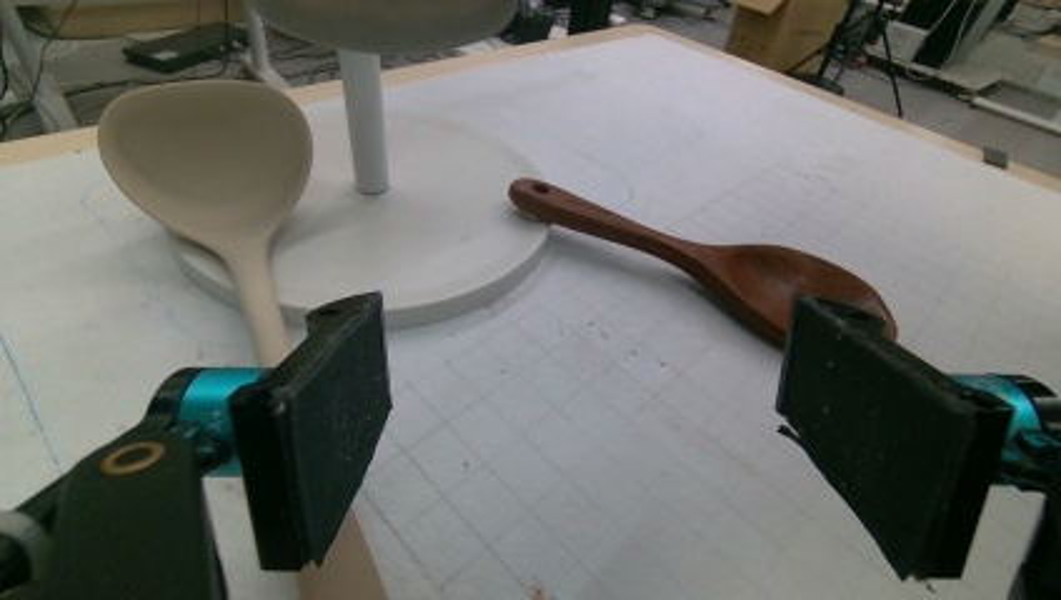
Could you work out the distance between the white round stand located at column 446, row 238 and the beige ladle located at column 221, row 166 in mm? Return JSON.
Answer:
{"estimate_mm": 113}
